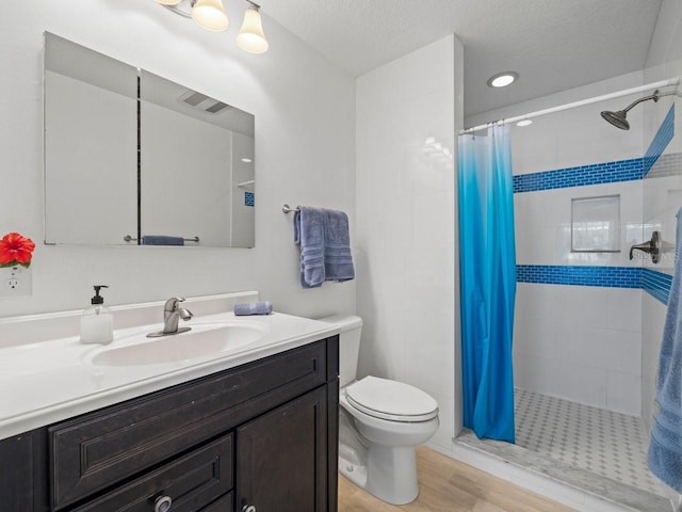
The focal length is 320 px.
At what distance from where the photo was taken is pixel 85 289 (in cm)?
107

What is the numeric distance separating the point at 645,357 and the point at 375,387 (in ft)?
5.67

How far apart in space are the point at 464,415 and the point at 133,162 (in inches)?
82.3

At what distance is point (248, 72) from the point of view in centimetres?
156

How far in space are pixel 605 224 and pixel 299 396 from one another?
2.40 meters

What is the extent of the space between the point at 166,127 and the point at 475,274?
1663 millimetres

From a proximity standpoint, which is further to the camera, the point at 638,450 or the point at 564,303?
the point at 564,303

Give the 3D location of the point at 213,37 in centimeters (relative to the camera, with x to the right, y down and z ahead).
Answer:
(-56, -96, 141)

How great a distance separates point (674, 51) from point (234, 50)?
187cm

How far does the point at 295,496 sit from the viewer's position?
1.03 m

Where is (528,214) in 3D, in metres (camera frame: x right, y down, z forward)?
(1.50, -0.33, 2.55)

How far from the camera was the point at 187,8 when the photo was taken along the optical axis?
130 cm

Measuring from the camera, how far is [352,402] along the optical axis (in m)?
1.50

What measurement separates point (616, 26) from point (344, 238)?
6.01 feet

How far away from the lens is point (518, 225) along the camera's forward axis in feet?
8.51

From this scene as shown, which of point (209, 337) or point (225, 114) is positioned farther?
point (225, 114)

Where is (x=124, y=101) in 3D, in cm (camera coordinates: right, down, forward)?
(-78, -55, 114)

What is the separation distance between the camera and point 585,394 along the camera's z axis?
2287 millimetres

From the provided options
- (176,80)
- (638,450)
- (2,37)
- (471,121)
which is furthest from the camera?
(471,121)

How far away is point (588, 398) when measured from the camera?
228 cm

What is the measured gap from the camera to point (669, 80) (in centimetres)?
123

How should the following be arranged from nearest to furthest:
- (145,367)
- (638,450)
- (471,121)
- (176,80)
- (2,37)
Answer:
(145,367)
(2,37)
(176,80)
(638,450)
(471,121)
